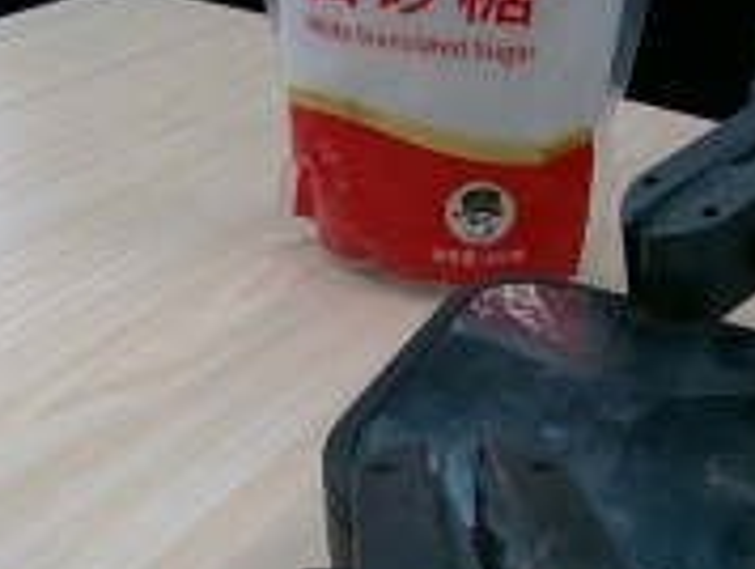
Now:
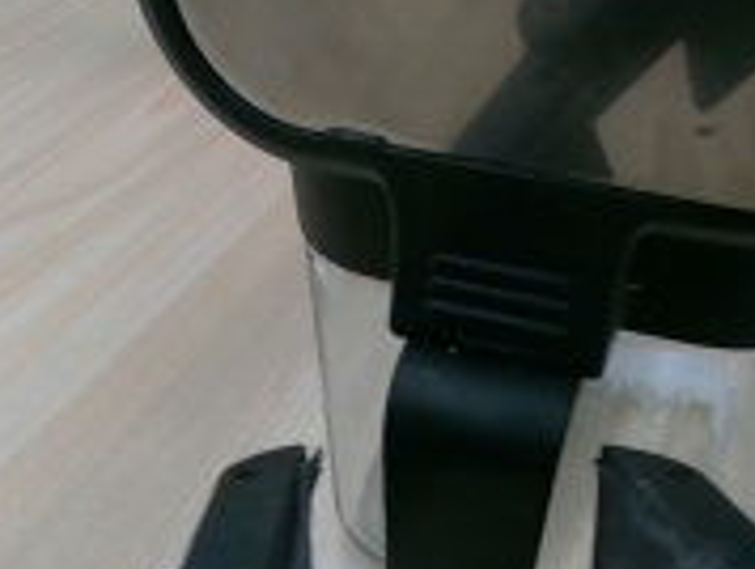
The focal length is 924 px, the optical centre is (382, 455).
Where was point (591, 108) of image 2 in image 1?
moved
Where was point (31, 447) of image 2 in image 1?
out of view
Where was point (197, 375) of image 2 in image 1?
out of view
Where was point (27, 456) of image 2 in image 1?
out of view
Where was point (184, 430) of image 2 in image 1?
out of view
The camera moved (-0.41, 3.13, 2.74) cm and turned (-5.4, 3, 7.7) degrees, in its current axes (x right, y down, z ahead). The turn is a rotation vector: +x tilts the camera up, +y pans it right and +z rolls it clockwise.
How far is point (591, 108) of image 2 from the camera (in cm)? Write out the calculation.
In image 1: it moved, so can't triangulate
Estimated depth: about 8.1 cm
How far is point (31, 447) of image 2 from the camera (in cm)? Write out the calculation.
In image 1: out of view, so can't triangulate
Estimated depth: about 19.6 cm
